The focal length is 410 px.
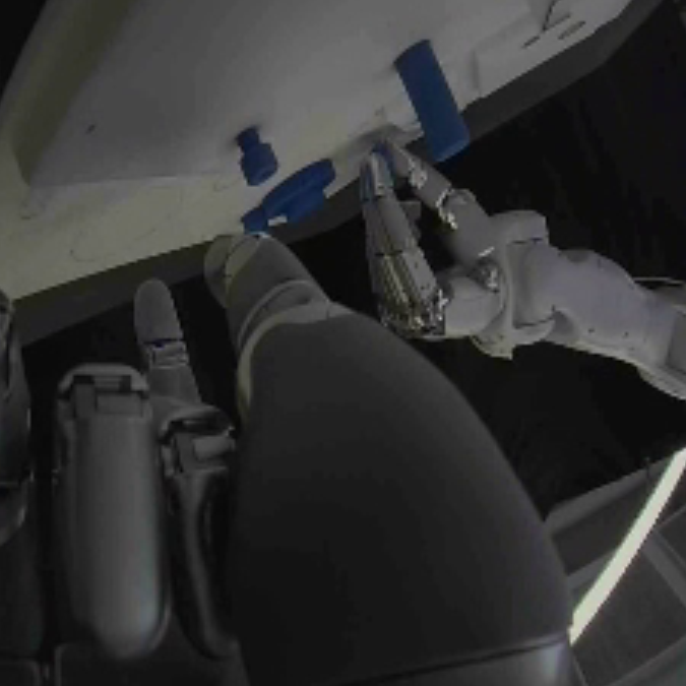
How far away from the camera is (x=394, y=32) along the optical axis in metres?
0.14

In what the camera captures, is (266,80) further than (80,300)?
No

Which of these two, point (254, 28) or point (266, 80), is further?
point (266, 80)

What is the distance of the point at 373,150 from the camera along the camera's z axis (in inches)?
12.56

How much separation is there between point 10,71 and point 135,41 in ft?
0.13

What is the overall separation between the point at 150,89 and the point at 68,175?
1.18 inches

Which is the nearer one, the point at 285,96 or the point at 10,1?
the point at 10,1

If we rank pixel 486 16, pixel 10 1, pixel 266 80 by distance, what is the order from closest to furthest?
pixel 10 1 → pixel 266 80 → pixel 486 16

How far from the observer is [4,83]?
0.235ft

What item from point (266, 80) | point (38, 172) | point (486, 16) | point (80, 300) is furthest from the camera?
point (80, 300)

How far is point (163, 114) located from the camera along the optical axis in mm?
96

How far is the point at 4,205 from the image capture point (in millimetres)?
102

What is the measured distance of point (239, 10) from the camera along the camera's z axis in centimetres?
8.0

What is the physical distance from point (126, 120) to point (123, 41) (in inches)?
0.98

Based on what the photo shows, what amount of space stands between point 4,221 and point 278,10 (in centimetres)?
10.9

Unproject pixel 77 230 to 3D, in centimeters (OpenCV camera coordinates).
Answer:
(-11.7, -4.2, 15.5)

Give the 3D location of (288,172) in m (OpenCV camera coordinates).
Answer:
(-0.034, -0.089, 0.257)

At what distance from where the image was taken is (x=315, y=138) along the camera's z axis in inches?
8.45

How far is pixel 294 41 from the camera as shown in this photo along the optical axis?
0.345 feet

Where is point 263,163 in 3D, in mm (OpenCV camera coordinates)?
(-27, -51, 137)

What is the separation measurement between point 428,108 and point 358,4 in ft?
0.18

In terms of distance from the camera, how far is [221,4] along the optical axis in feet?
0.24
